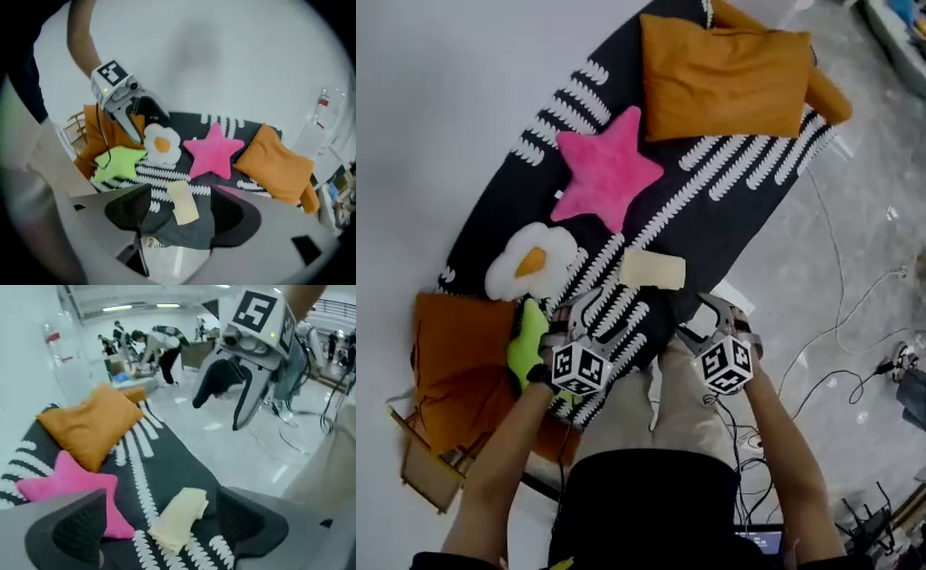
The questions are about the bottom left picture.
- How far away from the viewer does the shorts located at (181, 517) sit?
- Approximately 365 mm.
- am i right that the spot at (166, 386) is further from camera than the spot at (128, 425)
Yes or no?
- Yes.
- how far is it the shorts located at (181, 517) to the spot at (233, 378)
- Approximately 408 mm.
